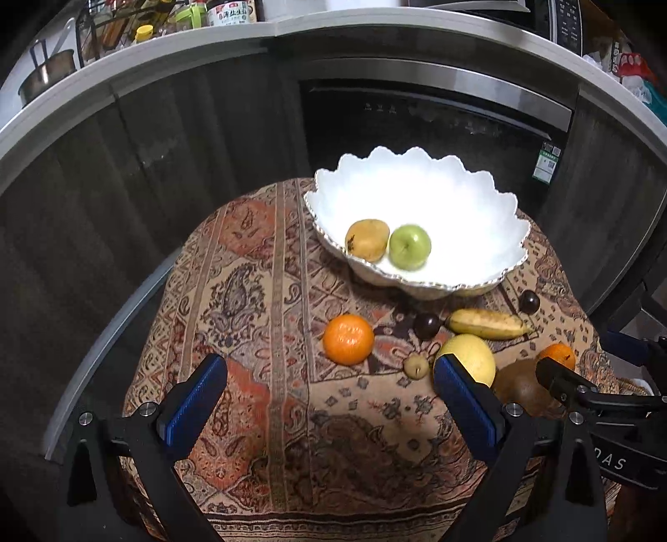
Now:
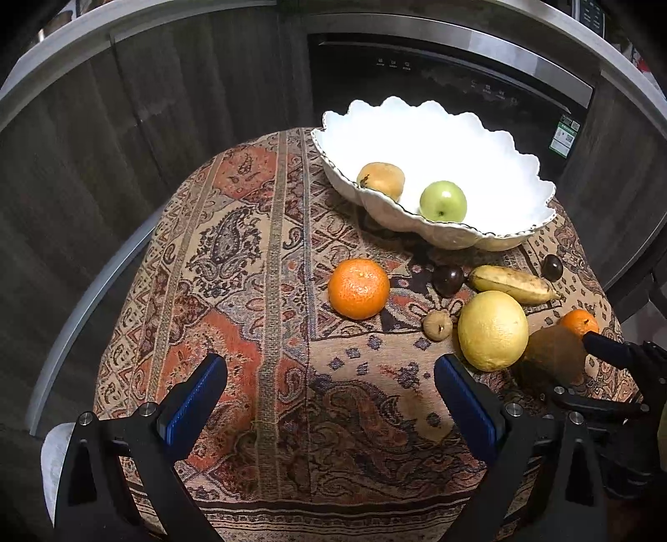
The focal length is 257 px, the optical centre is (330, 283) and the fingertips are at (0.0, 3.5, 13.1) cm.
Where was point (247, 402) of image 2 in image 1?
[259, 433]
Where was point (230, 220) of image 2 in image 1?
[236, 276]
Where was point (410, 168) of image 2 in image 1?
[396, 219]
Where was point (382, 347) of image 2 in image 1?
[369, 387]
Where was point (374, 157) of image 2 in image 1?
[362, 214]
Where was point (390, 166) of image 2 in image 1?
[375, 222]
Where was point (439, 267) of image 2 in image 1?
[419, 315]
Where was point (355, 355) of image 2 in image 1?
[347, 394]
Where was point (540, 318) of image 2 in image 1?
[515, 351]
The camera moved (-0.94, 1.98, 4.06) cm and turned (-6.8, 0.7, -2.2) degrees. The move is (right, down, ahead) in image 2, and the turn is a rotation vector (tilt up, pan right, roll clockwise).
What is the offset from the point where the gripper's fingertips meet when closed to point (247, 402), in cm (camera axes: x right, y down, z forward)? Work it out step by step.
In image 1: (259, 433)
Lens distortion: too large to triangulate
Estimated depth ≈ 16.2 cm
Right of the camera ≈ -5.9 cm
Down from the camera ≈ 8.5 cm
Offset = (right, down, depth) - fingertips = (-5.9, 8.5, 16.2) - (0.0, 3.5, 13.1) = (-5.9, 5.0, 3.1) cm
Would the fingertips close on that exact spot? no
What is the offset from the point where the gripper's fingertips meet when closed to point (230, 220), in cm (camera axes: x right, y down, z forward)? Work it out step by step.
In image 1: (236, 276)
Lens distortion: too large to triangulate
Estimated depth ≈ 26.2 cm
Right of the camera ≈ -11.0 cm
Down from the camera ≈ -7.0 cm
Offset = (right, down, depth) - fingertips = (-11.0, -7.0, 26.2) - (0.0, 3.5, 13.1) = (-11.0, -10.5, 13.1) cm
Would the fingertips close on that exact spot? no
